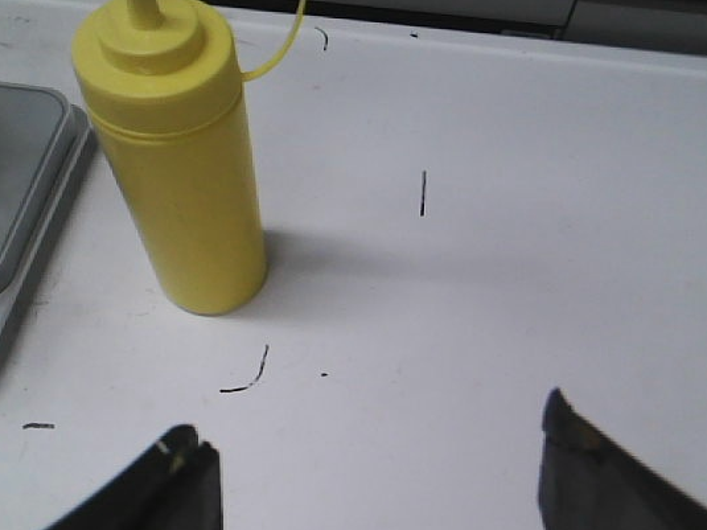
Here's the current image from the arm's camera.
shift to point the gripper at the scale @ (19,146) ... 21 centimetres to the left; 1 centimetre up.
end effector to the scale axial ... 29 centimetres.
